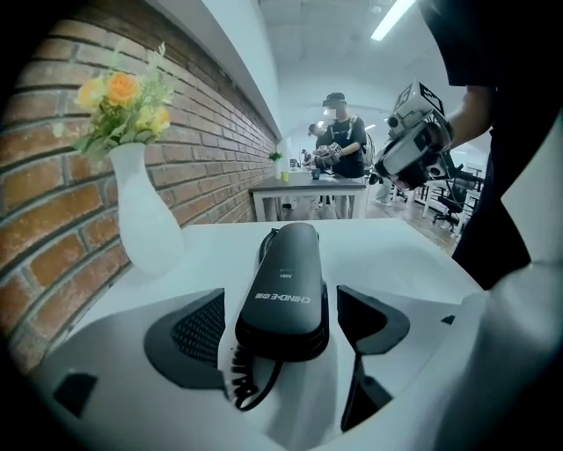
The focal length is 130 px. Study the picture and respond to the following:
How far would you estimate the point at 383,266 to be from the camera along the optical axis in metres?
0.156

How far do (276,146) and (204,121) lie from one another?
2225 mm

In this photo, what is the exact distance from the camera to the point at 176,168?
0.994 ft

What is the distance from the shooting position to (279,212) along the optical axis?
6.976 ft

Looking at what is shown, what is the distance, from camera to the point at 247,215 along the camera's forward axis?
853 mm

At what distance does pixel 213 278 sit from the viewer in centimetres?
16.7

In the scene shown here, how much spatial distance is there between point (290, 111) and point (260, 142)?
6.351 ft

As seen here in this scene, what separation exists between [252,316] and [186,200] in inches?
16.13

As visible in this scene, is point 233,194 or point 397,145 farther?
point 233,194

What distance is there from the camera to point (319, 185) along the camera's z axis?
0.820m

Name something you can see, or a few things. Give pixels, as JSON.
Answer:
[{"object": "person", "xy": [338, 131]}, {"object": "handset", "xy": [286, 282]}]

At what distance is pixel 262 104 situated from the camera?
85.6 centimetres

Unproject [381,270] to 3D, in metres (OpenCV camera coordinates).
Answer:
(0.134, 0.062, 0.151)

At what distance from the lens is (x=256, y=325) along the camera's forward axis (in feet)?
0.236

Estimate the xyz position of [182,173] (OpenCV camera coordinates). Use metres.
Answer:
(-0.299, -0.153, 0.327)

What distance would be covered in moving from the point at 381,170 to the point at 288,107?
3.137 meters

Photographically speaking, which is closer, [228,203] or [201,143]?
[201,143]

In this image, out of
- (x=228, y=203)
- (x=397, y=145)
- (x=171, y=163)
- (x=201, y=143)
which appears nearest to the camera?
(x=397, y=145)
